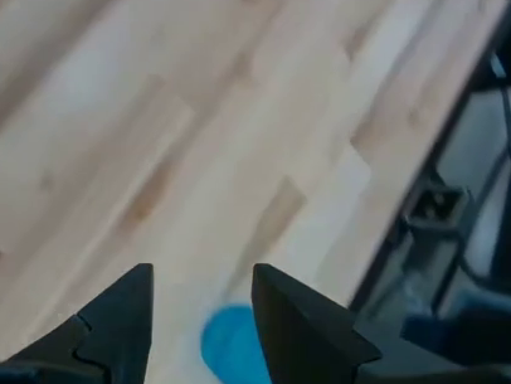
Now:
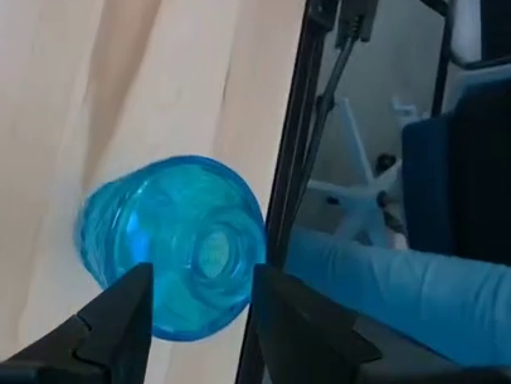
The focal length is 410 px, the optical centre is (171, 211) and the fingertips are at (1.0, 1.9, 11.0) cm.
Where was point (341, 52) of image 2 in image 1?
[404, 274]
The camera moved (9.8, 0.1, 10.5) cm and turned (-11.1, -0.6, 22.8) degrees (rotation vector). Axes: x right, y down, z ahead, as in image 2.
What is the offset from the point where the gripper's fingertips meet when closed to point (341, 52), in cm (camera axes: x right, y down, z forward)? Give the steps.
In image 1: (404, 274)
Lens distortion: small
With the camera's turn undone = (404, 274) rotated by (11.1, 0.6, -22.8) degrees = (403, 99)
Parallax in x = 403 − 341 = 62 px
Pixels from centre = 403 − 171 = 232 px
Depth = (focal length × move right − pixels from centre × move ahead) ÷ parallax = (410 × 9.8 − 232 × 10.5) ÷ 62 = (4018 − 2436) ÷ 62 = 1582 ÷ 62 = 25.5 cm
Right of the camera ≈ 10.7 cm
Down from the camera ≈ -10.0 cm
From the fingertips = (right, down, depth) − fingertips = (10.7, -10.0, 25.5) − (1.0, 1.9, 11.0) = (9.7, -11.9, 14.5) cm
Would closing now pinch that exact spot? no
